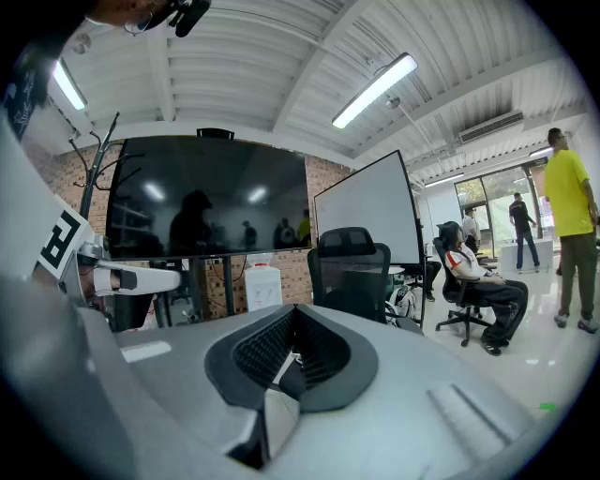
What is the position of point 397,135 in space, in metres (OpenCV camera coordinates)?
(1.642, -1.664, 1.753)

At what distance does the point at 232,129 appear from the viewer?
141.7 centimetres

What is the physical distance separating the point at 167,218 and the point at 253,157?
0.560m

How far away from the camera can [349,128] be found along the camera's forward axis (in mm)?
1814

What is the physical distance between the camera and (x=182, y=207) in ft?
1.822

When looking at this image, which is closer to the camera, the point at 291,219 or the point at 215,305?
the point at 291,219

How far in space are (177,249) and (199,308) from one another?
1.181ft

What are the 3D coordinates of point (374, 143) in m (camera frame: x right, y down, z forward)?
(1.272, -1.545, 1.954)

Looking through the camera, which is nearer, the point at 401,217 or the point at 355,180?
the point at 401,217

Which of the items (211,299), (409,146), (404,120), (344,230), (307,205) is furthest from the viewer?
(409,146)

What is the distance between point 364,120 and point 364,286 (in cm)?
225.3

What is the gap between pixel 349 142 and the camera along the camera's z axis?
2.149 metres

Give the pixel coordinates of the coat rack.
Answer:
(97,162)

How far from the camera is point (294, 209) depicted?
849 mm

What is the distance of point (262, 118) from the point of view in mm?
1575

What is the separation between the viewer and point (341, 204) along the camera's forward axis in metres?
1.364

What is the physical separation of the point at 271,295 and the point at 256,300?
12.4 cm

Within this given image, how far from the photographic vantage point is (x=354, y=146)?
2.244 meters

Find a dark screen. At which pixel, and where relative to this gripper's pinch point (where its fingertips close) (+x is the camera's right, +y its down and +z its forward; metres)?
(207,198), offset (-0.440, -0.240, 0.509)
